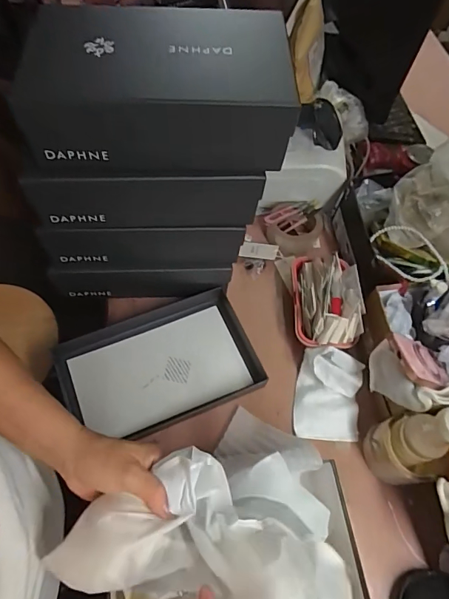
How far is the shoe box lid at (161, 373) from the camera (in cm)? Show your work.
Edge pixels: (65, 404), (246, 335)
Actual size ~ 31.5 cm
Size in the image = sqrt((246 - 65)**2 + (404 - 335)**2) = 194 px
Focal length ~ 410 px
Depth = focal length * actual size / size in the image = 410 * 31.5 / 194 = 66.6 cm
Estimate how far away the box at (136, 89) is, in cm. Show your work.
Edge pixels: (11, 87), (298, 94)
Actual size ~ 34.1 cm
Size in the image = sqrt((298 - 11)**2 + (94 - 87)**2) = 287 px
Depth = focal length * actual size / size in the image = 410 * 34.1 / 287 = 48.7 cm
